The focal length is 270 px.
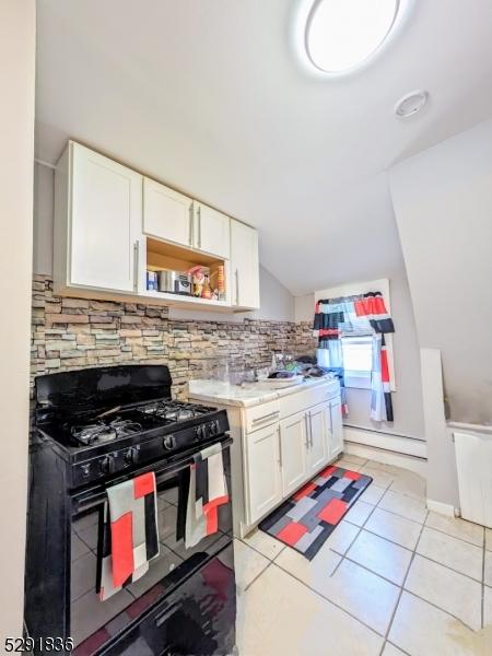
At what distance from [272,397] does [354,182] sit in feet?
5.48

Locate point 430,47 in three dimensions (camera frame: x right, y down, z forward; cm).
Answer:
(76, -116, 110)

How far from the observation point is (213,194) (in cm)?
196

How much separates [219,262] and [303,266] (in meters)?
1.25

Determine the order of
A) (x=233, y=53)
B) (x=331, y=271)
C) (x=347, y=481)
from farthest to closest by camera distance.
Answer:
(x=331, y=271) → (x=347, y=481) → (x=233, y=53)

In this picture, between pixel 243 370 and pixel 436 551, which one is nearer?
pixel 436 551

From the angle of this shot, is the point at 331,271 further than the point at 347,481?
Yes

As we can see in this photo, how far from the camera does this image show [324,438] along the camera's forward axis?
2.54m

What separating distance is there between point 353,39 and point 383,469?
317 centimetres

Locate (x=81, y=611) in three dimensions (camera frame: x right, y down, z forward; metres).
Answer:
(-0.51, 0.87, 0.81)

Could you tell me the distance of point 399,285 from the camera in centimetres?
276

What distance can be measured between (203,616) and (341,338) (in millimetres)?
2686

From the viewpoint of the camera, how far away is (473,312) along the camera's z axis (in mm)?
1773

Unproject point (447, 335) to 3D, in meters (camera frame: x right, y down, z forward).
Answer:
(1.48, 0.05, 1.95)

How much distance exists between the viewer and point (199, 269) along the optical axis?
2.06m

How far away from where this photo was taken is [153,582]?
0.97 metres

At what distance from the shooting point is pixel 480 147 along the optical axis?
4.79 feet

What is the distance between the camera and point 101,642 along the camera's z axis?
838 mm

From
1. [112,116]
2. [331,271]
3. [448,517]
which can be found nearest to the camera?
[112,116]

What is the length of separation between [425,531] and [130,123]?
3.09 meters

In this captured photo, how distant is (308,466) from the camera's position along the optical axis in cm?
228

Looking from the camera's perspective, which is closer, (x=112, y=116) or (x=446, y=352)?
(x=112, y=116)

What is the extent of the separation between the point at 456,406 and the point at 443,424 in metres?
0.18
